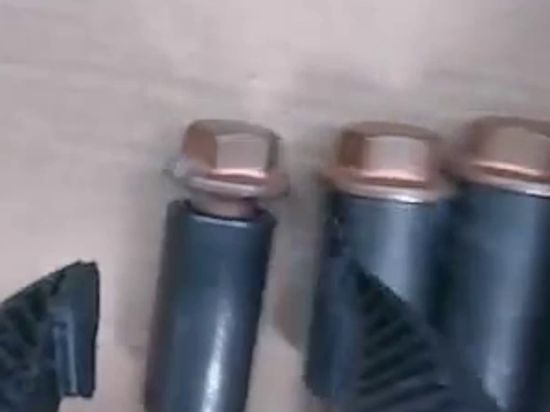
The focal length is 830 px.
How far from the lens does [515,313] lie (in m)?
0.159

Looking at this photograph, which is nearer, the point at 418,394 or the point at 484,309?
the point at 418,394

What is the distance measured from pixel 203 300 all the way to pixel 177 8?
0.057 metres

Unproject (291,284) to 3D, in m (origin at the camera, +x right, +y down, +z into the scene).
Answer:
(0.003, 0.016, 0.172)

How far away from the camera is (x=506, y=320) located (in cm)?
15.9

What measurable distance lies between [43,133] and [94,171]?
0.043ft

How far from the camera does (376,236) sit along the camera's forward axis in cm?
15.5

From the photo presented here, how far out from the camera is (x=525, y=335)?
0.160 meters

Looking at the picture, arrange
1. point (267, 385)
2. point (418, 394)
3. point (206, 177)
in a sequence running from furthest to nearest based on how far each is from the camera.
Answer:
1. point (267, 385)
2. point (206, 177)
3. point (418, 394)

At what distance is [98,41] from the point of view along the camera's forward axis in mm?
162

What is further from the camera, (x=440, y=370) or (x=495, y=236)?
(x=495, y=236)

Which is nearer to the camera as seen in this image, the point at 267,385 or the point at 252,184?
the point at 252,184

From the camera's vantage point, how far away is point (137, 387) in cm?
17.6

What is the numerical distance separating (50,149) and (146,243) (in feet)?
0.090

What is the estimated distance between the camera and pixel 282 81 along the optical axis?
16.3 cm

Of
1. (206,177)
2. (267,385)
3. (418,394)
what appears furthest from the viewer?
(267,385)

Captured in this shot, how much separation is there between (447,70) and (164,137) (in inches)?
2.23

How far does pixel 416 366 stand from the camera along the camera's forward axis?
4.19 inches

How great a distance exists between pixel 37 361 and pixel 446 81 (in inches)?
3.79

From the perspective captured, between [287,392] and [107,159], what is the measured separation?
6.0 cm

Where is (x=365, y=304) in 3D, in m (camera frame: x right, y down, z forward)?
(0.013, 0.014, 0.121)

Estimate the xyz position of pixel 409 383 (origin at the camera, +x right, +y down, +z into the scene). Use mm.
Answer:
(16, 21, 103)

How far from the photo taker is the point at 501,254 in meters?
0.157
